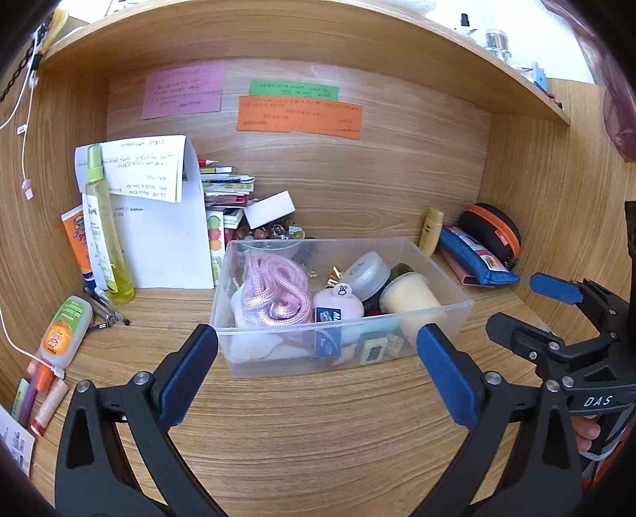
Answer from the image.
How much distance separates the camera from the surface at <233, 95>? 31.2 cm
Roughly how far is the surface at <499, 114> from the surface at <213, 133> in the actual scene? 58.2 cm
Is the surface at <493, 243> nearer the camera than the surface at <252, 273> is? Answer yes or no. no
Say the depth of the surface at <213, 133>. 33.6 cm
